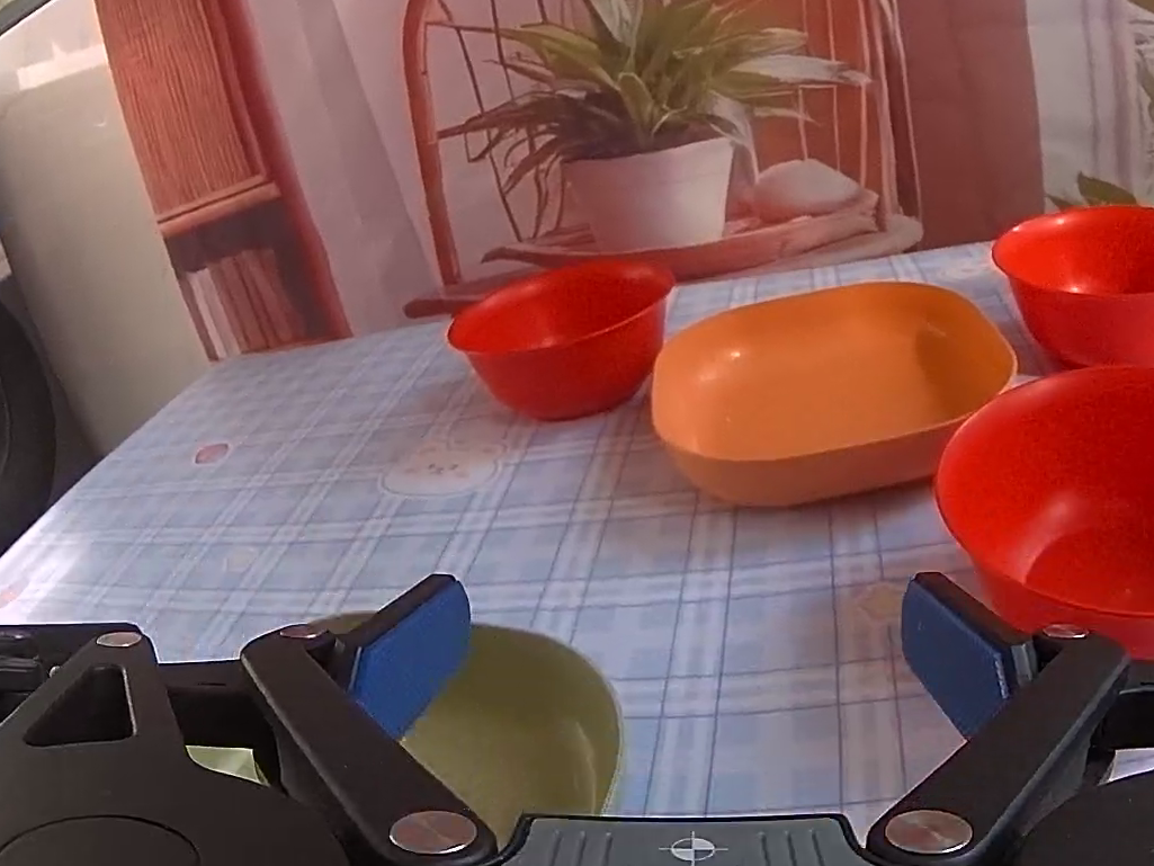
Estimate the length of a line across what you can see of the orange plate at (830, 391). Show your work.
Actual span ≈ 14.5 cm
Opposite edges: (653, 428), (1016, 358)
Span in the image = √((1016 − 653)² + (428 − 358)²) = 370 px
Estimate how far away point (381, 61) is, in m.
0.655
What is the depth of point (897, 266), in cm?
51.5
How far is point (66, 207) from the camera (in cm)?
109.6
